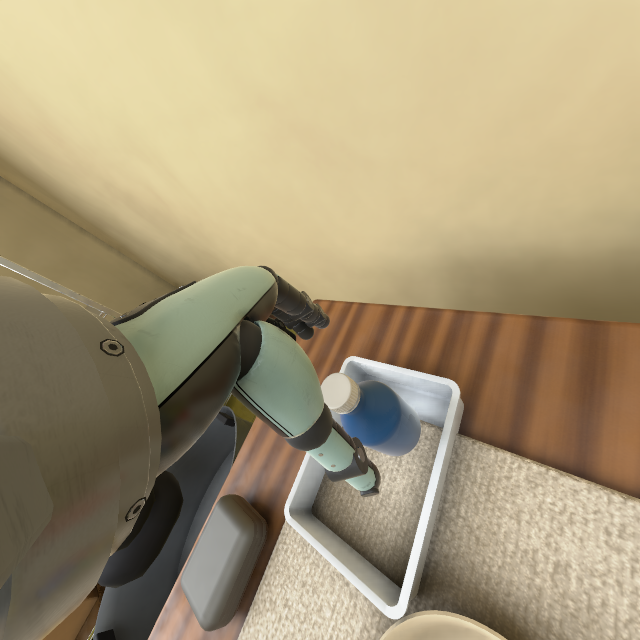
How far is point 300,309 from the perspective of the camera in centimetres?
17.1

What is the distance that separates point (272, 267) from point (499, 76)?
33.67 inches

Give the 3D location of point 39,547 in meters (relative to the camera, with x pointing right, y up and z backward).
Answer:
(-0.034, -0.028, -0.032)

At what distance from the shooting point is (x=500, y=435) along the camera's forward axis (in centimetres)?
27.8

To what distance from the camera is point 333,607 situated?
27.1 centimetres

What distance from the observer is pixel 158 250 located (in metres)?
1.496

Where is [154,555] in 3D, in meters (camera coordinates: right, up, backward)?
(-0.574, -0.817, -0.904)

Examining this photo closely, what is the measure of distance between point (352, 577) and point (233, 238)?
0.978m

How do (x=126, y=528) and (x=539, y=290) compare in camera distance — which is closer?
(x=126, y=528)

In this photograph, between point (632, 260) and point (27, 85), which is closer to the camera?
point (632, 260)

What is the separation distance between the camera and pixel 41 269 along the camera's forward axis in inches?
64.48

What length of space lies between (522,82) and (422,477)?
1.545ft

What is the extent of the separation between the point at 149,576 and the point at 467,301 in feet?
5.700

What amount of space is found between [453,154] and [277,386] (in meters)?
0.480

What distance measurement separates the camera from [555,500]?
225mm

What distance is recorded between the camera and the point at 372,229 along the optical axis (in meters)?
0.629

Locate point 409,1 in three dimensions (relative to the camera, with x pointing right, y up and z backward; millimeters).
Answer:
(99, 353, -289)

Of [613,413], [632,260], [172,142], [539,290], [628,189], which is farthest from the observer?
[172,142]

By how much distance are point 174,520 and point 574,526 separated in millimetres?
1182

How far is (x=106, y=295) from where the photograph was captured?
6.194 ft

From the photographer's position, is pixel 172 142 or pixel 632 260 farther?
pixel 172 142

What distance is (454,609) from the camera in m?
0.226

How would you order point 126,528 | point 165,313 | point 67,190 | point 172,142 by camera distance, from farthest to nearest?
point 67,190 → point 172,142 → point 165,313 → point 126,528
